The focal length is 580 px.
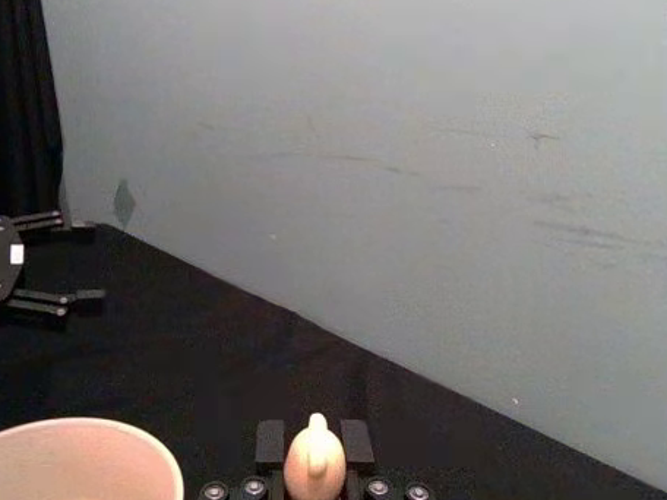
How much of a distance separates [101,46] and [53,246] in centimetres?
29.0

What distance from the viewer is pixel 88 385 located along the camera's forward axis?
1.543ft

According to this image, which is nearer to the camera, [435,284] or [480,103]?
[480,103]

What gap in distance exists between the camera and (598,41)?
0.37m

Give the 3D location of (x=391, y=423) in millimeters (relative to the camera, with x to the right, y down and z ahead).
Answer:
(44, 133, 445)

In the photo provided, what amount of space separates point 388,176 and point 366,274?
97 millimetres

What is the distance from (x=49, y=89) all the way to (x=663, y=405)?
928mm

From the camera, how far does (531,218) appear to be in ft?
1.41

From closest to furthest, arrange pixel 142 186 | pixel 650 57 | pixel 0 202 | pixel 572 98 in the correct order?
pixel 650 57 < pixel 572 98 < pixel 142 186 < pixel 0 202

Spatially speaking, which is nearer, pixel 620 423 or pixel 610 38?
pixel 610 38

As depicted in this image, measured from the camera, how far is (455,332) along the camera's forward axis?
0.49 meters

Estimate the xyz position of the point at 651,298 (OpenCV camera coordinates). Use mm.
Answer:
(204, 32, 387)

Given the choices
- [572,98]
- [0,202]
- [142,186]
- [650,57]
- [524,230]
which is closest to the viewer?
[650,57]

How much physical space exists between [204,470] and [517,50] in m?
0.36

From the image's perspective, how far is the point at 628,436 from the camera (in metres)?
0.42

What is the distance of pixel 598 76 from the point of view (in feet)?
1.24

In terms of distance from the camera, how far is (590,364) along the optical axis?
423 mm

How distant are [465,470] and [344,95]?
1.056 feet

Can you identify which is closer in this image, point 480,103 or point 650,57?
point 650,57

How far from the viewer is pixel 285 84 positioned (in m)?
0.56

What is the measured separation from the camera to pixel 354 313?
568mm

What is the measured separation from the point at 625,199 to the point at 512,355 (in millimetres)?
148

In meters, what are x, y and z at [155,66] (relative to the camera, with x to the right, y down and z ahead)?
(-0.222, -0.230, 0.705)
